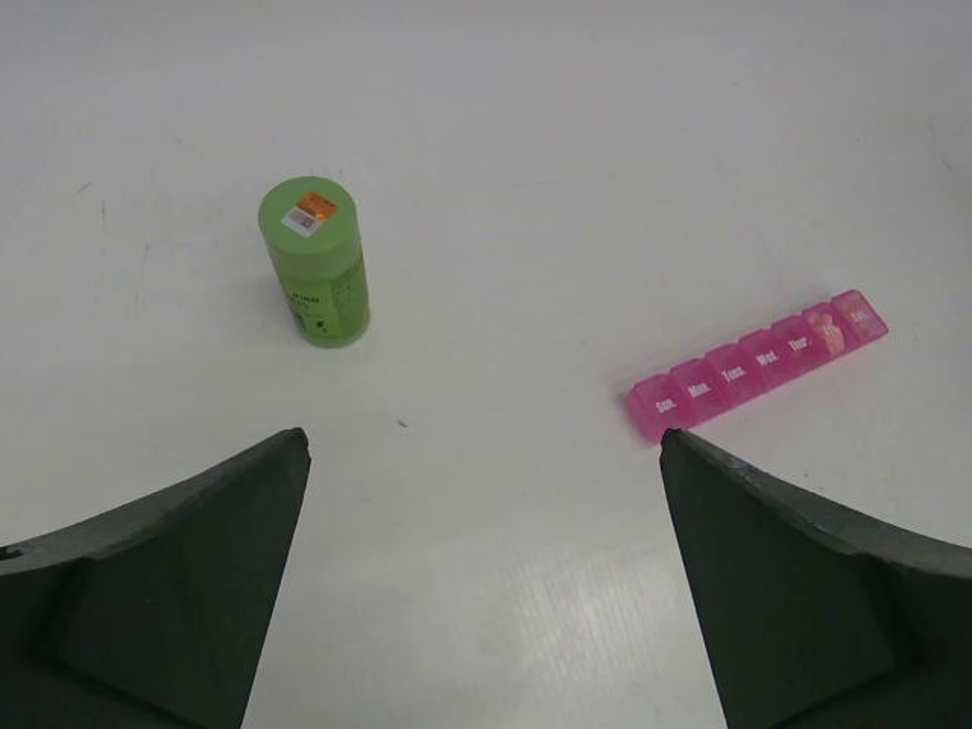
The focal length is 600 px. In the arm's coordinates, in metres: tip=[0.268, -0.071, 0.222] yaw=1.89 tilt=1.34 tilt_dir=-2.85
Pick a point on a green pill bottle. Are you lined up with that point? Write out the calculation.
Green pill bottle: pixel (309, 213)
Spot straight below the gripper: (448, 565)
Error right in the image ≈ -0.079 m
Error up in the image ≈ 0.155 m
Image right, in the arm's axes = (cos(yaw), sin(yaw)) = (cos(1.89), sin(1.89)) = (-0.314, 0.949)
Image up, in the arm's axes = (-sin(yaw), cos(yaw)) = (-0.949, -0.314)
Move = error right × image right + error up × image up = -0.079 × (-0.314, 0.949) + 0.155 × (-0.949, -0.314) = (-0.122, -0.124) m
Goal = tip + move = (0.268, -0.071) + (-0.122, -0.124) = (0.146, -0.195) m
Length of the move = √((-0.122)² + (-0.124)²) = 0.174 m
Lined up (within 0.02 m)? 0.174 ≥ 0.02, so no
